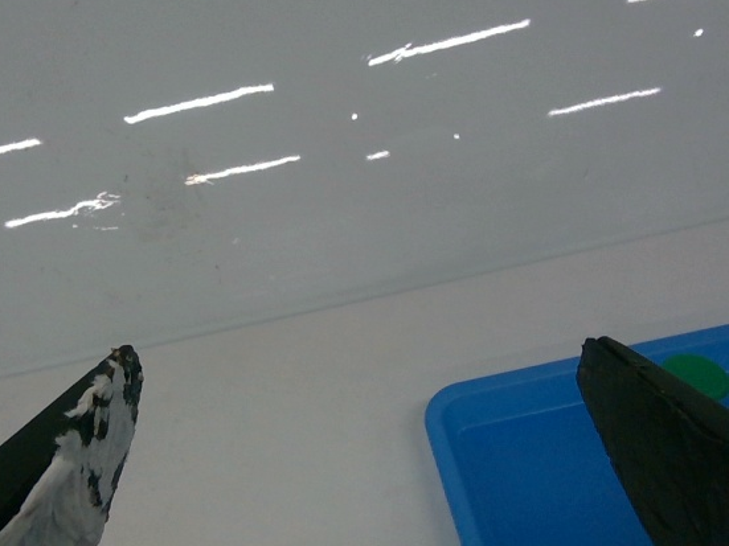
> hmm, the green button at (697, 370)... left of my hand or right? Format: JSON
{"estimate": "right"}
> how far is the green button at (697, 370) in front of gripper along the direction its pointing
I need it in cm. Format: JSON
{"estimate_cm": 18.2}
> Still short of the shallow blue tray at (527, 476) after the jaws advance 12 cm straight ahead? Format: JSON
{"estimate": true}
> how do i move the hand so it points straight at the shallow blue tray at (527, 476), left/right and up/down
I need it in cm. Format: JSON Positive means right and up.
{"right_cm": 14.7, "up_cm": -27.8}
